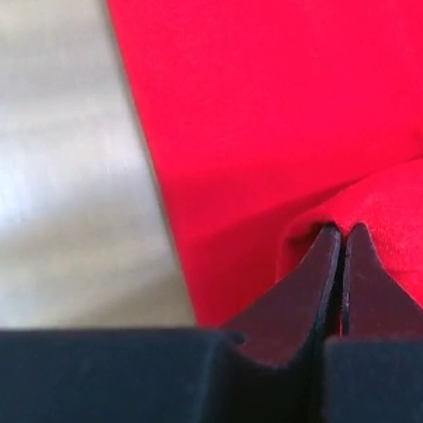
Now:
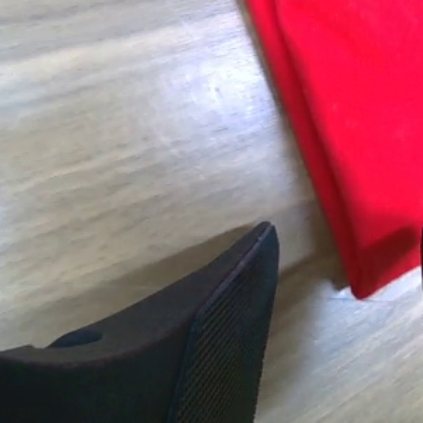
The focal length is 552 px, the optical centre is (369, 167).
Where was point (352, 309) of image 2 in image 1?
hidden
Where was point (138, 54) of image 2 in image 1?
[48, 119]
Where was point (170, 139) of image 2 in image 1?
[68, 188]
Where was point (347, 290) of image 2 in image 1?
hidden
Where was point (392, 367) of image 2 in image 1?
hidden
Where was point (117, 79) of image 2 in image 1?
[28, 138]
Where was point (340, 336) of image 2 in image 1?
hidden
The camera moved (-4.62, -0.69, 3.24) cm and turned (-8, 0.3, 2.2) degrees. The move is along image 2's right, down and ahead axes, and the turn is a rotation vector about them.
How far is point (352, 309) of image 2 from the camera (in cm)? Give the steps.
In image 1: hidden, so can't triangulate
Estimated depth ≈ 16.6 cm
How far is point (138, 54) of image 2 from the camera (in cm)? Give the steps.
In image 1: (48, 119)
Lens distortion: small
Corrected for the turn = (48, 119) rotated by (8, -0.3, -2.2) degrees = (34, 52)
Shift in x = 34 - 138 = -104 px
Pixels from centre = 34 - 369 = -335 px
Depth = (focal length × move right - pixels from centre × move ahead) / shift = (552 × (-4.62) - (-335) × 3.24) / (-104) = (-2550.24 - (-1085.4)) / (-104) = -1464.84 / (-104) = 14.1 cm
